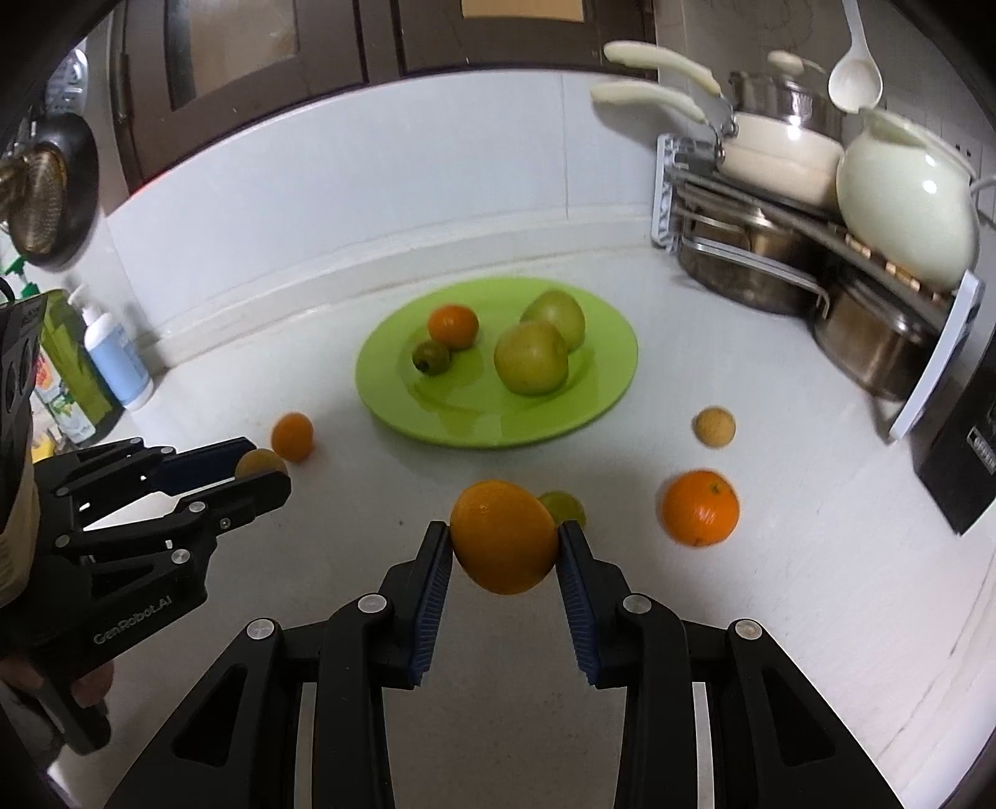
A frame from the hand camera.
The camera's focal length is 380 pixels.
Grasp planning: width of the green fruit located at (530, 352)?
=> ~48 millimetres
